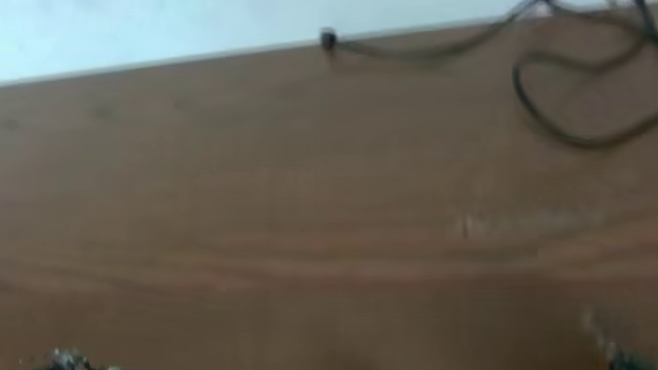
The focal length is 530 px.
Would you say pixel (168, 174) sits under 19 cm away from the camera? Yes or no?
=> No
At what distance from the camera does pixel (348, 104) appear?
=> 45.8 cm
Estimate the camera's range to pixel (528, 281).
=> 27.2 cm
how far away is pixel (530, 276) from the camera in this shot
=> 27.4 cm
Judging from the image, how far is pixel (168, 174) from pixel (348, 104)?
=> 16.1 cm
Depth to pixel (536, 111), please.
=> 39.8 cm
